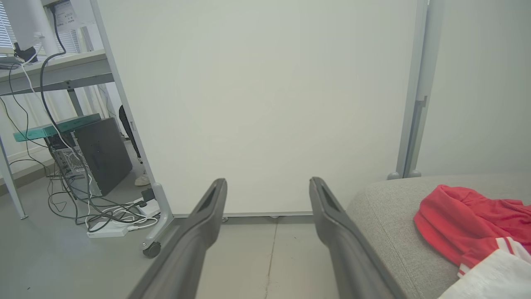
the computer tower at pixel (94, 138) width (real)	17.7 inches
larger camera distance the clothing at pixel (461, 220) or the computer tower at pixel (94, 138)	The computer tower
